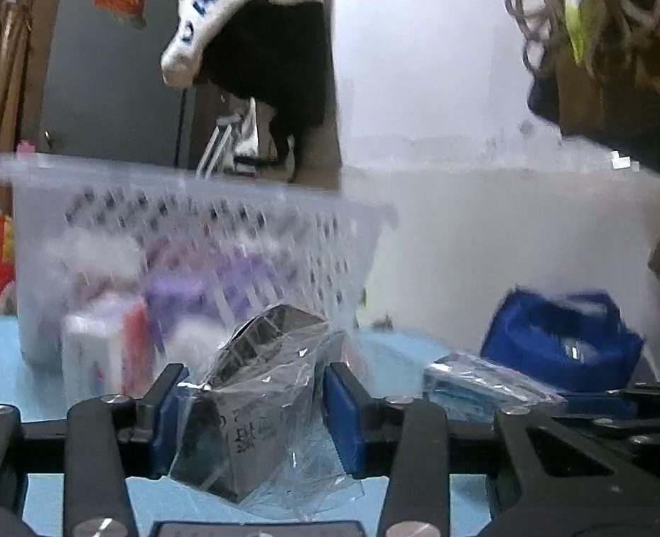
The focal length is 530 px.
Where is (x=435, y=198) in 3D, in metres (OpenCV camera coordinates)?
(0.228, -0.147, 1.118)

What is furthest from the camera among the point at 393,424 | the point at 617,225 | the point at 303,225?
the point at 617,225

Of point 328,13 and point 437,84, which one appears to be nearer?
point 437,84

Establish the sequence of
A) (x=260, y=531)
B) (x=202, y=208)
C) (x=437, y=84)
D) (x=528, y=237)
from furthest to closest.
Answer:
(x=437, y=84) > (x=528, y=237) > (x=202, y=208) > (x=260, y=531)

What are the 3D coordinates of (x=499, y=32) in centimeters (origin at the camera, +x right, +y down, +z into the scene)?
(35.5, -46.8, 95.8)

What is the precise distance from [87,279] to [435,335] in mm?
893

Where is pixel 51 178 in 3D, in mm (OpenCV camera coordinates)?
(-155, -51, 264)

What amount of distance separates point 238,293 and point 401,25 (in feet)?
3.58

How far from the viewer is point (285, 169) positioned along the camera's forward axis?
1.55m

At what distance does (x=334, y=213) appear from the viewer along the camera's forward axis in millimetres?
351

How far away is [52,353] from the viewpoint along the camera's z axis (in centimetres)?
29.8

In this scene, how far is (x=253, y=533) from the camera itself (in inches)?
2.46

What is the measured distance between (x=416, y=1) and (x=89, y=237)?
1.13 m

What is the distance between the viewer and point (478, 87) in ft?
3.31

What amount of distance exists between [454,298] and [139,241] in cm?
84.2

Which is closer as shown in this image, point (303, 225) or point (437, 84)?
point (303, 225)

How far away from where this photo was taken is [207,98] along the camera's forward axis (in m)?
2.60

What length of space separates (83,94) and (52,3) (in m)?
0.55

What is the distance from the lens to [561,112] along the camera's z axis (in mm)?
619

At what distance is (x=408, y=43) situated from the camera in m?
1.19

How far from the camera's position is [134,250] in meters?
0.30

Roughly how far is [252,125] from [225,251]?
1290mm

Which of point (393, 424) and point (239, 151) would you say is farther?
point (239, 151)
